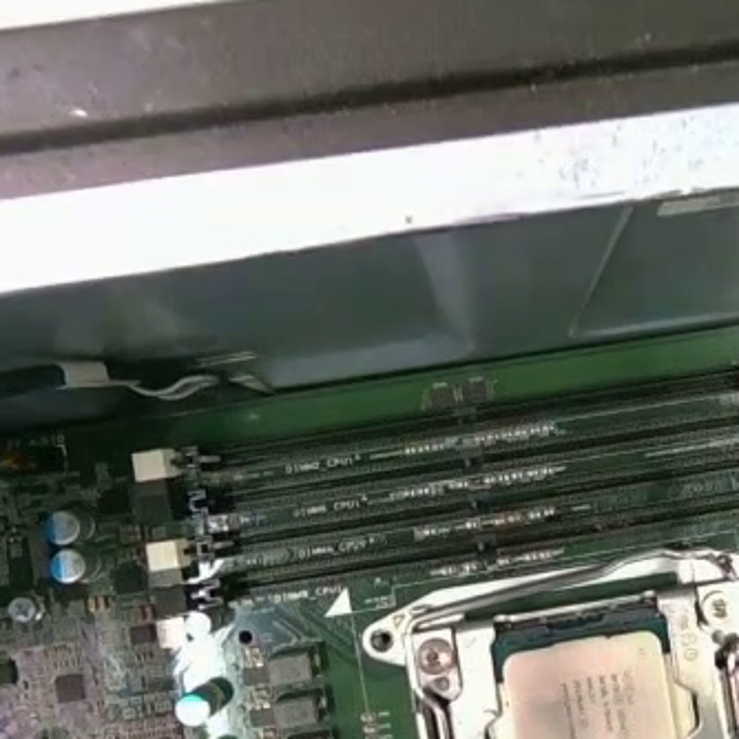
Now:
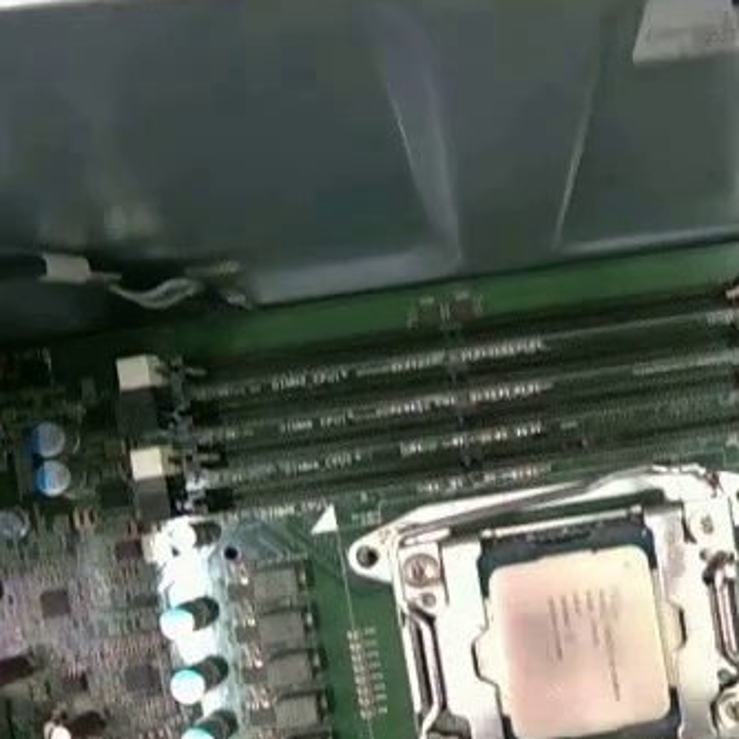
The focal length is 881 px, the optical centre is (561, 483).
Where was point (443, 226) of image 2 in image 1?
[456, 318]
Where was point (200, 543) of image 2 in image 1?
[214, 628]
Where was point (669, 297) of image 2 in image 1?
[682, 380]
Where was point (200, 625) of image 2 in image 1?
[214, 709]
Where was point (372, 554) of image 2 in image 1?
[386, 638]
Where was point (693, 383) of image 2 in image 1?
[706, 466]
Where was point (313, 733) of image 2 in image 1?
out of view
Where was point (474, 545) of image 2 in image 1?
[488, 630]
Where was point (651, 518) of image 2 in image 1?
[664, 602]
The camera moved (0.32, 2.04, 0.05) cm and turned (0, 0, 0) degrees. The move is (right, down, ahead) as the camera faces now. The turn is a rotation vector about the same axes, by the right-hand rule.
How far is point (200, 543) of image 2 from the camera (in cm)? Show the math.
Same point in image 1: (214, 628)
Lens distortion: small
Without the rotation = (214, 628) rotated by (0, 0, 0) degrees = (214, 628)
Shift in y = 628 - 543 = 85 px
Pixels from centre = 628 - 483 = 145 px
Depth = (focal length × move down - pixels from centre × move ahead) / shift = (881 × 2.04 - 145 × 0.05) / 85 = (1797.24 - 7.25) / 85 = 1789.99 / 85 = 21.1 cm
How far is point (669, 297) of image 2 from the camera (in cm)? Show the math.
Same point in image 1: (682, 380)
Lens distortion: small
Without the rotation = (682, 380) rotated by (0, 0, 0) degrees = (682, 380)
Shift in y = 380 - 297 = 83 px
Pixels from centre = 380 - 483 = -103 px
Depth = (focal length × move down - pixels from centre × move ahead) / shift = (881 × 2.04 - (-103) × 0.05) / 83 = (1797.24 - (-5.15)) / 83 = 1802.39 / 83 = 21.7 cm
